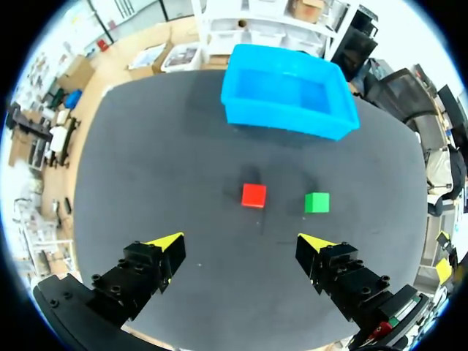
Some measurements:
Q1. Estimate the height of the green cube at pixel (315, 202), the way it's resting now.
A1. It stands 2.9 centimetres high.

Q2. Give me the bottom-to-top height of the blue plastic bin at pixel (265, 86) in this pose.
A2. It stands 7.1 centimetres high.

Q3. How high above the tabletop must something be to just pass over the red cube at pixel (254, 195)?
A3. Its top is 2.9 centimetres up.

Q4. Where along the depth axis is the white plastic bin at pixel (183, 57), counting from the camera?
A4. 103.5 centimetres or so.

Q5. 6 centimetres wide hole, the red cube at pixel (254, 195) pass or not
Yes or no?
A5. Yes

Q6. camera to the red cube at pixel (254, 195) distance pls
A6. 21.1 centimetres from the camera.

